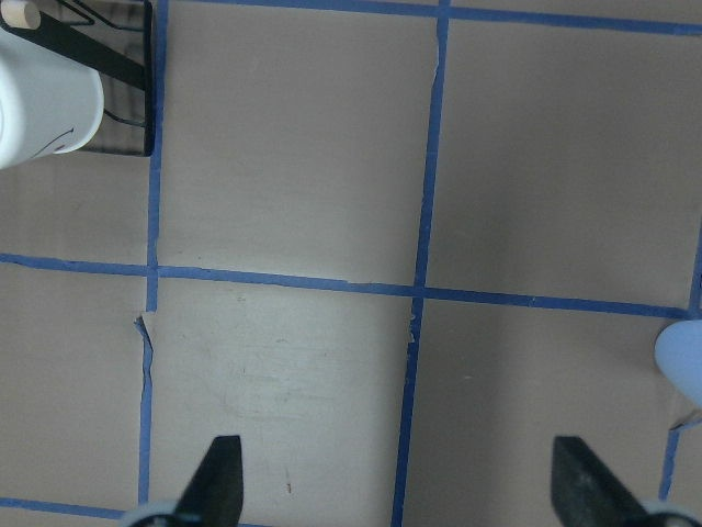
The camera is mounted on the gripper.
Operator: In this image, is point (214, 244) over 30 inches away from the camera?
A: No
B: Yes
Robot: A: No
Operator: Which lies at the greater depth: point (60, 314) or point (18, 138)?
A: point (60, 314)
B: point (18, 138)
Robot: A: point (60, 314)
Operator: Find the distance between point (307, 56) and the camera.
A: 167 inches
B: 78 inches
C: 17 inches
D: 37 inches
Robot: C: 17 inches
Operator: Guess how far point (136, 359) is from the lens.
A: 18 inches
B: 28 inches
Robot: A: 18 inches
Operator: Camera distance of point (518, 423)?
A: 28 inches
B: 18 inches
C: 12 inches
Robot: B: 18 inches
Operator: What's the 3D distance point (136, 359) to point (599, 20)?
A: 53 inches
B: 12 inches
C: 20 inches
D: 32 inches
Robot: C: 20 inches
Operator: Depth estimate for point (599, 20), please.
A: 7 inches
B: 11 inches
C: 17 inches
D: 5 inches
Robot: C: 17 inches
